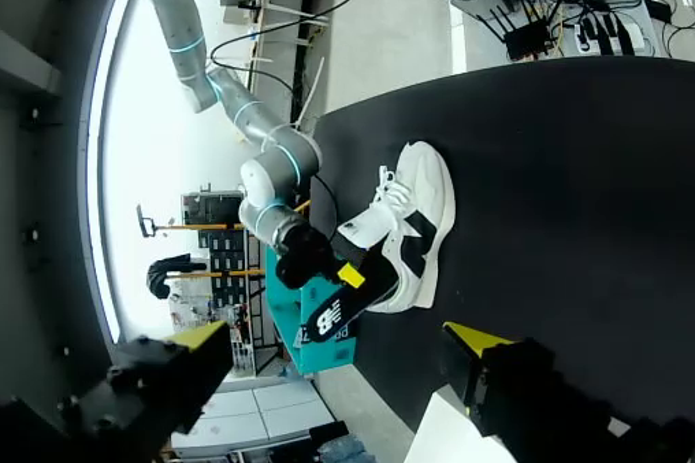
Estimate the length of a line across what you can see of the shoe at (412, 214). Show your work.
Real span ≈ 26.5 cm
Opposite edges: (411, 307), (413, 144)
Apparent span = √((413 - 411)² + (307 - 144)²) = 163 px
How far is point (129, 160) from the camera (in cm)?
264.4
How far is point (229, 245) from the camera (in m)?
2.98
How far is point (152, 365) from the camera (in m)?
0.06
